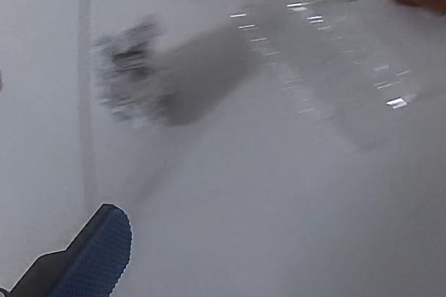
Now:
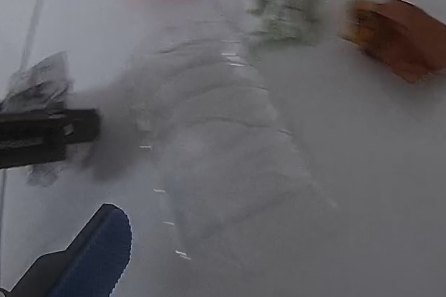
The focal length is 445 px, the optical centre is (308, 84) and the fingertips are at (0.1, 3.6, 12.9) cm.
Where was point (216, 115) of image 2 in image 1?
[296, 54]
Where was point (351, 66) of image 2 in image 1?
[392, 11]
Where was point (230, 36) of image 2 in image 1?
out of view
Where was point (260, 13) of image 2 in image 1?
out of view
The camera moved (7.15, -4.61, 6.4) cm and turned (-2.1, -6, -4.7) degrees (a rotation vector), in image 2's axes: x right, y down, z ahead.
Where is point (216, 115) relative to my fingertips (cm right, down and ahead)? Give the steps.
In image 1: (296, 54)
Lens distortion: small
With the camera's turn undone = (296, 54) rotated by (2.1, 6, 4.7) degrees = (346, 38)
Disparity in x = 346 − 216 = 130 px
Pixels from centre = 346 − 308 = 38 px
Depth = (focal length × move right − pixels from centre × move ahead) / disparity = (445 × 7.15 − 38 × 6.4) / 130 = (3181.75 − 243.2) / 130 = 2938.55 / 130 = 22.6 cm
Right of the camera = (x − centre x) × depth / focal length = (216 − 308) × 22.6 / 445 = -4.7 cm
Down from the camera = (y − centre y) × depth / focal length = (115 − 84) × 22.6 / 445 = 1.6 cm
Offset = (right, down, depth) − fingertips = (-4.7, 1.6, 22.6) − (0.1, 3.6, 12.9) = (-4.8, -2.0, 9.7) cm
Between the fingers? no
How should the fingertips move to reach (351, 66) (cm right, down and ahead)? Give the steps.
In image 1: (392, 11)
Lens distortion: small
With the camera's turn undone = (392, 11) rotated by (2.1, 6, 4.7) degrees = (449, 1)
Disparity in x = 449 − 351 = 98 px
Pixels from centre = 449 − 308 = 141 px
Depth = (focal length × move right − pixels from centre × move ahead) / disparity = (445 × 7.15 − 141 × 6.4) / 98 = (3181.75 − 902.4) / 98 = 2279.35 / 98 = 23.3 cm
Right of the camera = (x − centre x) × depth / focal length = (351 − 308) × 23.3 / 445 = 2.3 cm
Down from the camera = (y − centre y) × depth / focal length = (66 − 84) × 23.3 / 445 = -0.9 cm
Offset = (right, down, depth) − fingertips = (2.3, -0.9, 23.3) − (0.1, 3.6, 12.9) = (2.2, -4.5, 10.4) cm
Between the fingers? no
